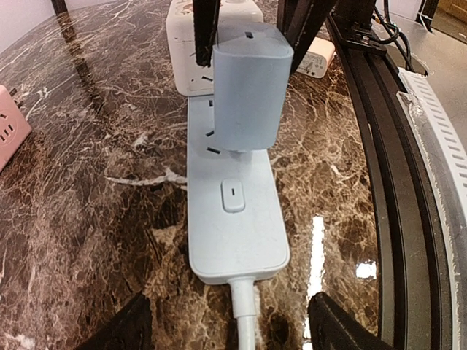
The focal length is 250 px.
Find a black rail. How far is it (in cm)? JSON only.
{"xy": [379, 183], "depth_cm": 15.4}
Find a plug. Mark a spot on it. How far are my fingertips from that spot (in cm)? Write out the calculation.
Where the fingertips would meet: pixel (233, 308), depth ~ 9.2 cm
Plug: pixel (248, 87), depth ~ 7.9 cm
Ahead = object depth - fingertip depth = 7.9 - 9.2 = -1.3 cm
Right of the fingertips ~ 0.4 cm
Down from the fingertips ~ -8.3 cm
Straight-line distance = sqrt(ahead**2 + right**2 + down**2) = sqrt((-1.3)**2 + 0.4**2 + (-8.3)**2) = 8.4 cm
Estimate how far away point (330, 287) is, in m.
0.12
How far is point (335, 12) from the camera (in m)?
0.31
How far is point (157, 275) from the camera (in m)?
0.12
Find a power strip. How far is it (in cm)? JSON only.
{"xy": [233, 244], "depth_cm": 10.5}
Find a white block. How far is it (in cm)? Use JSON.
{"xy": [183, 59], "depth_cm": 13.7}
